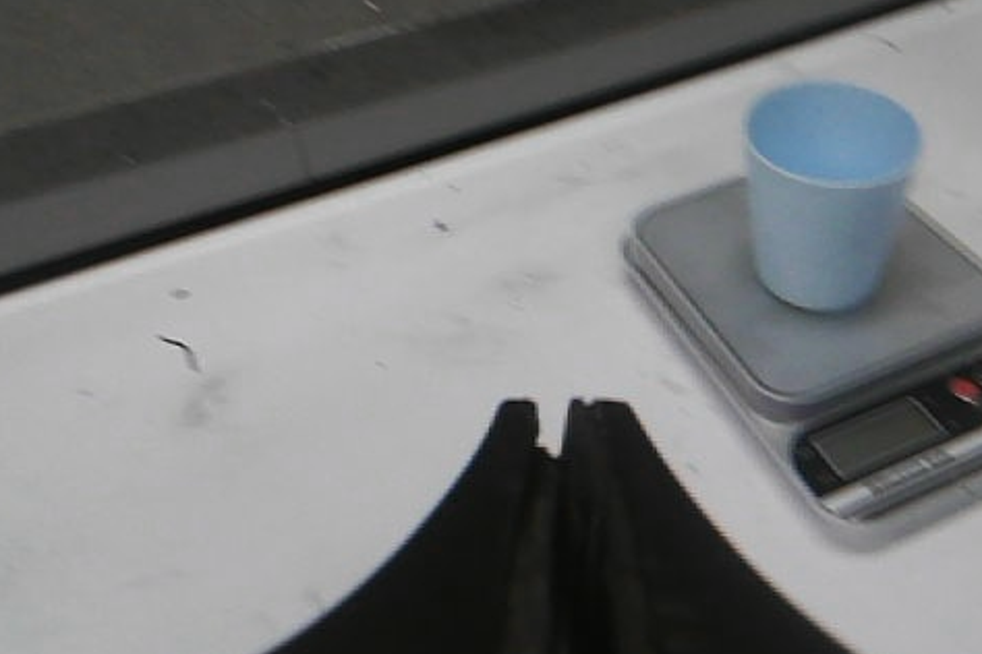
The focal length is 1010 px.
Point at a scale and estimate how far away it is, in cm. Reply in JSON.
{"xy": [902, 406], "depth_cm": 44.4}
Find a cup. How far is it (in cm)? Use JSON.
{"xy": [833, 147], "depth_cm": 47.3}
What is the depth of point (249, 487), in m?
0.458
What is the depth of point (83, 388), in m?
0.511
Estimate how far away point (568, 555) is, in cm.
9.9
